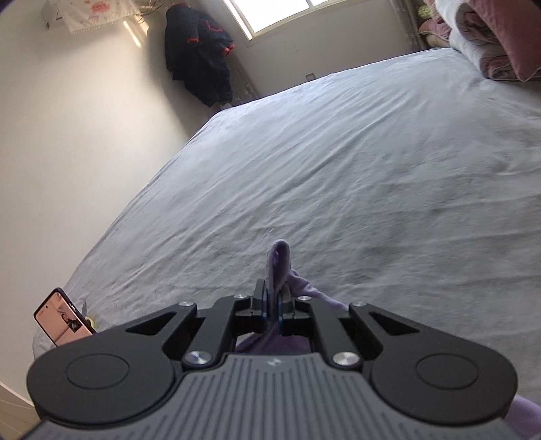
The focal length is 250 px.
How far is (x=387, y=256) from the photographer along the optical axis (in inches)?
10.70

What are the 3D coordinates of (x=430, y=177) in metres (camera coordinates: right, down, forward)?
(0.238, -0.072, 0.320)

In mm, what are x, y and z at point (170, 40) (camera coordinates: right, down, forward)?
(-963, -1746, 1768)

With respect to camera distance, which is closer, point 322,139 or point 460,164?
point 460,164

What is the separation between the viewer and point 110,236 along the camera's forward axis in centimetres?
88.7

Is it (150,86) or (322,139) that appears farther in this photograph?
(150,86)

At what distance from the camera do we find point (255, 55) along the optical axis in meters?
2.078

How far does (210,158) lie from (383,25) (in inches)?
75.74

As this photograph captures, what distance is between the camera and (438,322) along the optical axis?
186 millimetres

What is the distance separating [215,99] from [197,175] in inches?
63.01

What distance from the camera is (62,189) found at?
1201mm

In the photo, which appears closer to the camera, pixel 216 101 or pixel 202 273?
pixel 202 273

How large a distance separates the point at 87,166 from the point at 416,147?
183.5 cm

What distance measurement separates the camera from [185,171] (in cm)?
96.4

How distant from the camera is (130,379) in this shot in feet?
0.143

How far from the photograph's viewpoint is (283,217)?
42.2cm

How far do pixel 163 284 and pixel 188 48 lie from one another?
2.218 metres

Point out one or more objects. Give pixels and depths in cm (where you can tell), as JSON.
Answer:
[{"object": "phone", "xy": [62, 316]}, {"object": "dark coat", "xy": [200, 54], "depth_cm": 180.9}, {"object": "lilac garment", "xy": [278, 267], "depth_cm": 13.4}]
